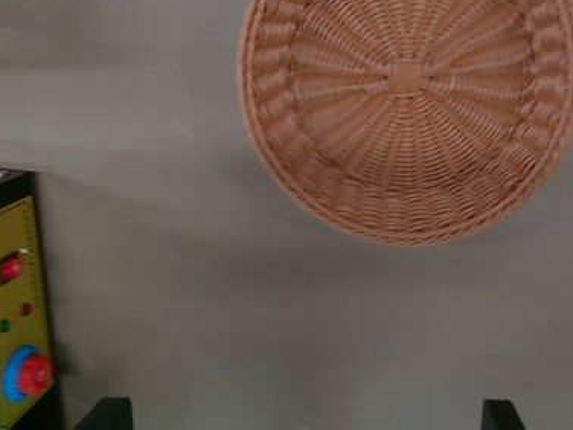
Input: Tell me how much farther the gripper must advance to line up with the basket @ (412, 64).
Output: 39.4 cm in the pointing direction.
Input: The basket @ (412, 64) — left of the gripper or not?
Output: no
